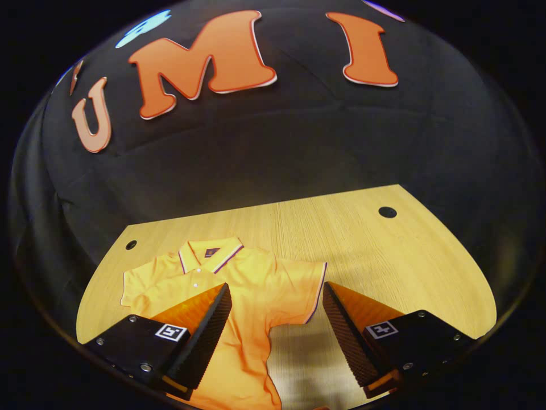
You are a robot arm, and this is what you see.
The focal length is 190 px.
Operator: I want the depth gap: how far behind point 265,346 is point 194,245?
Robot: 25.8 centimetres.
Operator: Judging from the image, how far is the pale wood-grain table at pixel 363,250 from point 174,93?
Robot: 60.3 centimetres.
Operator: Out of the pale wood-grain table at pixel 363,250 and point 187,189, which is closer in?
Robot: The pale wood-grain table at pixel 363,250.
Operator: What's the distance to point 381,164 from the camera position?
Robot: 48.5 centimetres.
Operator: Guess how far point 302,140 is from the lens.
Robot: 44.3 centimetres.
Operator: Estimate depth: point 132,187.
Robot: 49.8 centimetres.
Operator: Tell me how far into the scene point 174,93 sits, measured from the camera.
Robot: 32.3 centimetres.
Operator: Distance of point 381,164 relative to point 194,245?
Robot: 61.3 centimetres.
